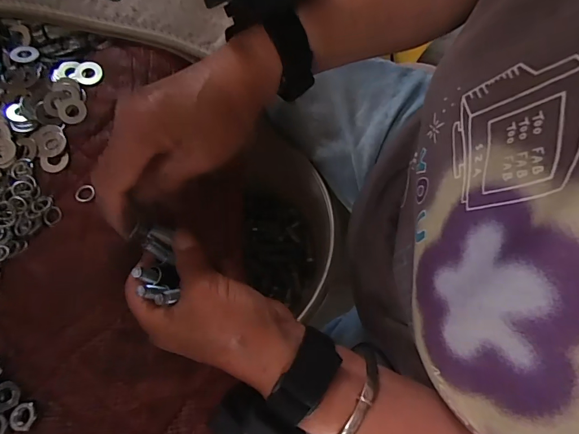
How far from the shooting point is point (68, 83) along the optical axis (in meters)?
0.313

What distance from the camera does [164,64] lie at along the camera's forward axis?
32.3 centimetres

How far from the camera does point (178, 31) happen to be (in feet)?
1.090

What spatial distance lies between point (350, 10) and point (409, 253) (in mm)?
159

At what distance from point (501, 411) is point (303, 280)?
17.31 inches

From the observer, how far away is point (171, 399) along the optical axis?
277 mm

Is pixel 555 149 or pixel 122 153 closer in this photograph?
pixel 555 149

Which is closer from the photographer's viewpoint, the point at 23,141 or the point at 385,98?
the point at 23,141

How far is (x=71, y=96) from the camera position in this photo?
31.0cm

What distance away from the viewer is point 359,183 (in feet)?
1.322

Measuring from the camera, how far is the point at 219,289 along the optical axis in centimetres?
23.5

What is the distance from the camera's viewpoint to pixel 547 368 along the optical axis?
0.152 meters

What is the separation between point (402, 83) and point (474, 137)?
0.232m

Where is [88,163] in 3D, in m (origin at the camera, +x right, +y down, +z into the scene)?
(-0.157, -0.042, 0.298)

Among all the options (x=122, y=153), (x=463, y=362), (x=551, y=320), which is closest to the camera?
(x=551, y=320)

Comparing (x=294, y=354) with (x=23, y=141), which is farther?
(x=23, y=141)

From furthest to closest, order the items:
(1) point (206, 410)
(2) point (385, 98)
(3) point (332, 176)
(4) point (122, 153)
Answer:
(3) point (332, 176) → (2) point (385, 98) → (1) point (206, 410) → (4) point (122, 153)

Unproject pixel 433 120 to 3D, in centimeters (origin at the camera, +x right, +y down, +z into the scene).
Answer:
(8.3, -5.6, 22.1)

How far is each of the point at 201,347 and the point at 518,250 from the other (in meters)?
0.176

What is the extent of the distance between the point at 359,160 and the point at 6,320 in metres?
0.325

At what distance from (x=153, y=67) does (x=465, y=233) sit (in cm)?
27.6

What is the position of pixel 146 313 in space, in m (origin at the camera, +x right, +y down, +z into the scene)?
(-0.092, 0.062, 0.245)

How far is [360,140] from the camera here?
39.5 centimetres
